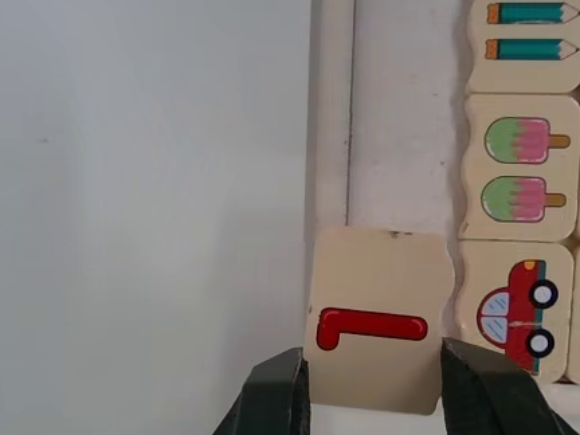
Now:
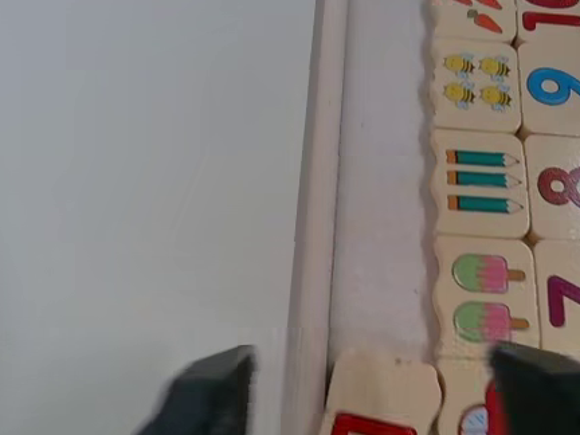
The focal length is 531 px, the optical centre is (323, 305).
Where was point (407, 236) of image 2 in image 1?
[435, 96]
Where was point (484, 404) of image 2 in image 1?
[506, 288]
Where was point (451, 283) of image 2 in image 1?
[482, 155]
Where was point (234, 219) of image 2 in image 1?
[237, 84]
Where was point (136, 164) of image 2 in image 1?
[120, 19]
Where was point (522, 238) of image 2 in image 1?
[573, 92]
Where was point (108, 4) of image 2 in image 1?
out of view
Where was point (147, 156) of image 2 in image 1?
[131, 7]
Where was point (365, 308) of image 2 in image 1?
[385, 185]
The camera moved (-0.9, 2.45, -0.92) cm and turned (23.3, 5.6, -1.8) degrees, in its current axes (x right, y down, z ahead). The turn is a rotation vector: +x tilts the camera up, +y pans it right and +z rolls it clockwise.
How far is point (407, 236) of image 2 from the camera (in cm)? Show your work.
In image 1: (435, 96)
Lens distortion: small
Corrected for the turn = (435, 96) rotated by (-23.3, -5.6, 1.8) degrees = (378, 326)
Shift in y = 326 - 236 = 90 px
Pixels from centre = 326 - 305 = 21 px
Depth = (focal length × move down - pixels from centre × move ahead) / shift = (531 × 2.45 - 21 × (-0.92)) / 90 = (1300.95 - (-19.32)) / 90 = 1320.27 / 90 = 14.7 cm
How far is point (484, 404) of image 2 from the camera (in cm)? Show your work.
In image 1: (506, 288)
Lens distortion: small
Corrected for the turn = (506, 288) rotated by (-23.3, -5.6, 1.8) degrees = (457, 517)
Shift in y = 517 - 404 = 113 px
Pixels from centre = 517 - 305 = 212 px
Depth = (focal length × move down - pixels from centre × move ahead) / shift = (531 × 2.45 - 212 × (-0.92)) / 113 = (1300.95 - (-195.04)) / 113 = 1495.99 / 113 = 13.2 cm
